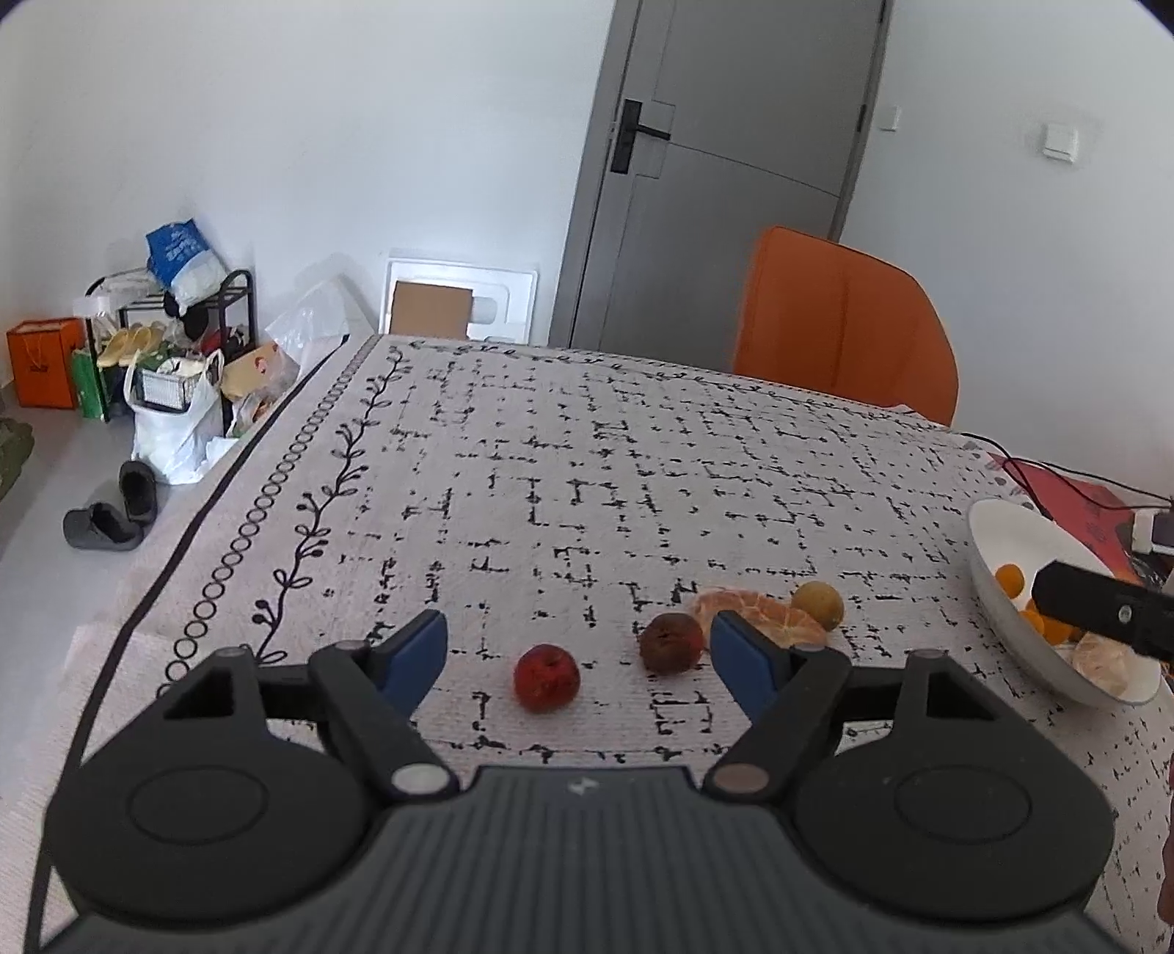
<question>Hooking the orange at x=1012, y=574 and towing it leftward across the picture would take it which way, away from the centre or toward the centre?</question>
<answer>Toward the centre.</answer>
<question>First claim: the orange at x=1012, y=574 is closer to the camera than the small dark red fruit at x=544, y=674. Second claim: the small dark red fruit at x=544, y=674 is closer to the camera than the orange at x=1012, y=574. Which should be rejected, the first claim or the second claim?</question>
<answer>The first claim.</answer>
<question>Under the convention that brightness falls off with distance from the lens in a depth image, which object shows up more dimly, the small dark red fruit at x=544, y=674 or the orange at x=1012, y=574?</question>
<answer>The orange.</answer>
